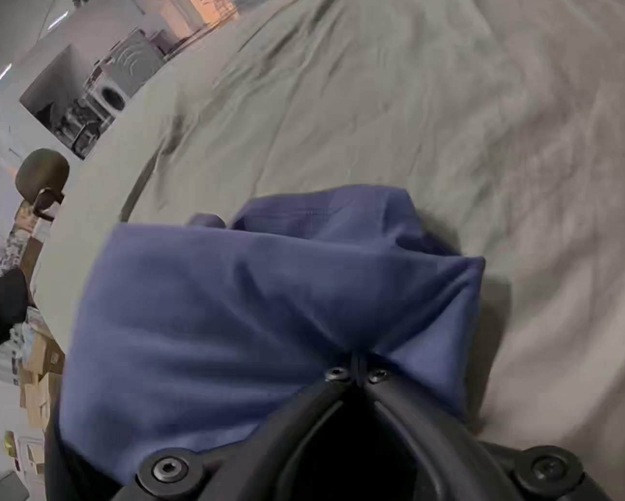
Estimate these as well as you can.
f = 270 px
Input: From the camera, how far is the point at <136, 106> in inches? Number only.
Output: 17.8
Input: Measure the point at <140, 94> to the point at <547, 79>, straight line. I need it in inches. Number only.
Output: 28.5
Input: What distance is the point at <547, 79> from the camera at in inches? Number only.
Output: 4.4
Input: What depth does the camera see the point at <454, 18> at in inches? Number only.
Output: 6.8
